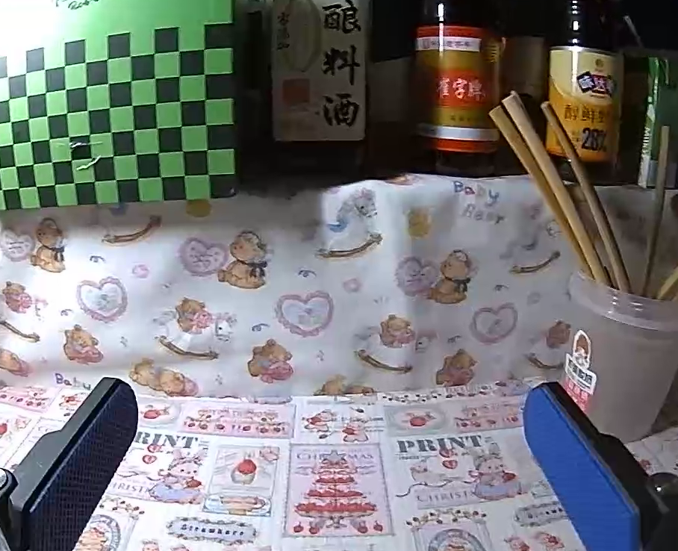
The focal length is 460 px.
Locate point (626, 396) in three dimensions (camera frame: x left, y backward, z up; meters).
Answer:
(-0.176, -0.235, -0.076)

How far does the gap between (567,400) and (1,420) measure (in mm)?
331

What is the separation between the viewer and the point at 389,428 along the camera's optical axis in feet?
0.91

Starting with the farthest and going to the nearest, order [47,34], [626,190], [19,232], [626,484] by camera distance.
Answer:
[626,190]
[19,232]
[47,34]
[626,484]

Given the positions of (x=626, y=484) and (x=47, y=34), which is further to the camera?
(x=47, y=34)

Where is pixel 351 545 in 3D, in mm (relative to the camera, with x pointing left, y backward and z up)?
(-7, -192, -129)

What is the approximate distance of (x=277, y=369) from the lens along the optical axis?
30.1cm

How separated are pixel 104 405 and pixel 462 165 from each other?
0.27 m

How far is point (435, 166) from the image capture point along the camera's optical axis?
0.30 meters

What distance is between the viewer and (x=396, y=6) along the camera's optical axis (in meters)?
0.28

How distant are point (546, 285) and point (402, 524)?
0.19 metres

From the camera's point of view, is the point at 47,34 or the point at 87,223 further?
the point at 87,223

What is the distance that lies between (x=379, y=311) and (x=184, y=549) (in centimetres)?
18.4

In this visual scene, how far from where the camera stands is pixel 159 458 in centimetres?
24.0

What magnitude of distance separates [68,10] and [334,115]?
0.17 meters

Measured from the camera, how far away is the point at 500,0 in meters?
0.29

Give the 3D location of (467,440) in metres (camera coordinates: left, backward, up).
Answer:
(-0.080, -0.265, -0.103)

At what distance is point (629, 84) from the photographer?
0.30 meters

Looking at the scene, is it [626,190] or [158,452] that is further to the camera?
[626,190]

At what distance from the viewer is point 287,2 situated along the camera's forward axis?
0.24 m

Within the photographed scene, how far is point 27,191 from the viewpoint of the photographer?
0.22 metres

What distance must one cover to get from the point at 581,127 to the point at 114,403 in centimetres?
32.3

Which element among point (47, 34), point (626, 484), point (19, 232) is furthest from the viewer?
point (19, 232)
